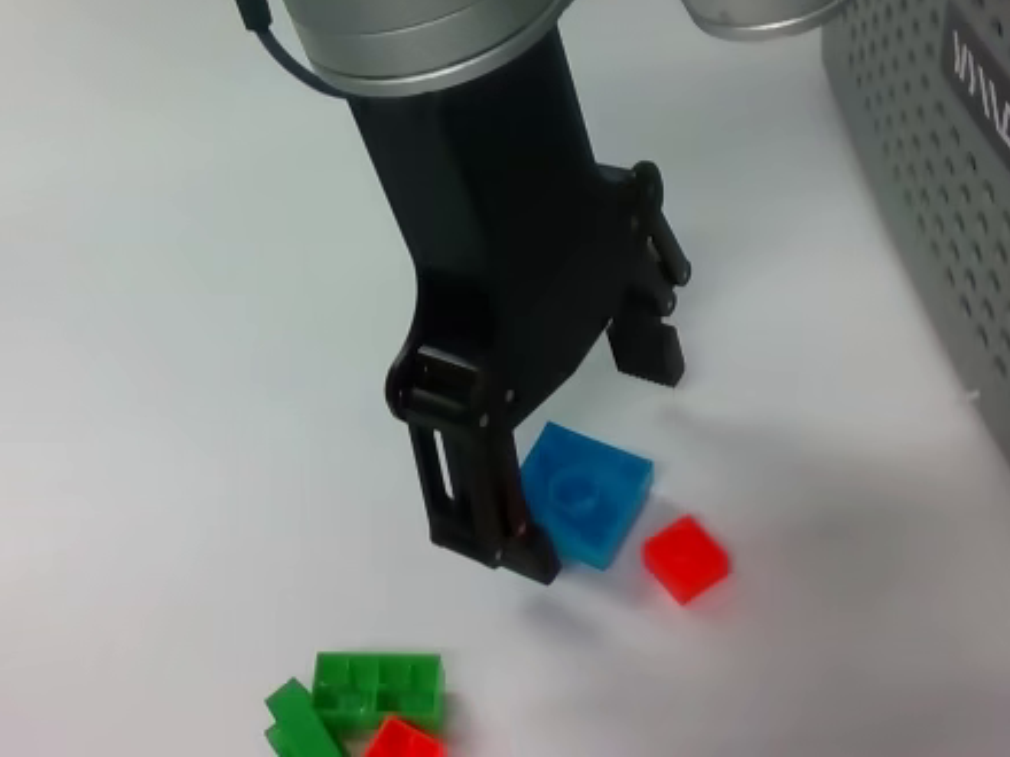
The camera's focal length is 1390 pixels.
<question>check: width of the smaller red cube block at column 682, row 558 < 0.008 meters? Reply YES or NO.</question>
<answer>NO</answer>
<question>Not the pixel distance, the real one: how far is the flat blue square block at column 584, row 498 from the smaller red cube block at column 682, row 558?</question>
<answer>About 0.030 meters, straight-line.</answer>
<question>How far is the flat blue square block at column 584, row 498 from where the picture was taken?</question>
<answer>0.369 meters or so.</answer>
